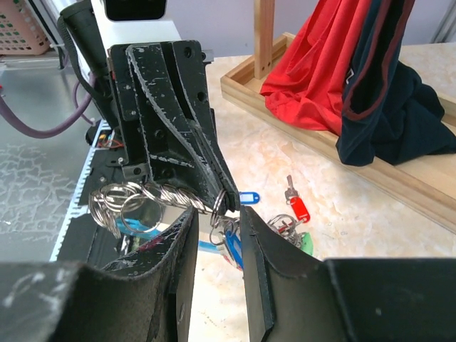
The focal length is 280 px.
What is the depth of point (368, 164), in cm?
46.3
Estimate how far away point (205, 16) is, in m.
0.713
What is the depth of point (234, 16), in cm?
71.3
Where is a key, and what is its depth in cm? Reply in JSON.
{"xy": [290, 192], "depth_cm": 49.4}
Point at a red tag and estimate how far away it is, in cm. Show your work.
Location: (298, 206)
Edge pixels: (294, 197), (306, 222)
Size in the image = sqrt((306 - 294)^2 + (222 - 197)^2) = 28 px
Actual size ≈ 4.7 cm
Distance from the camera = focal length * actual size / size in the image = 280 * 4.7 / 28 = 47.0 cm
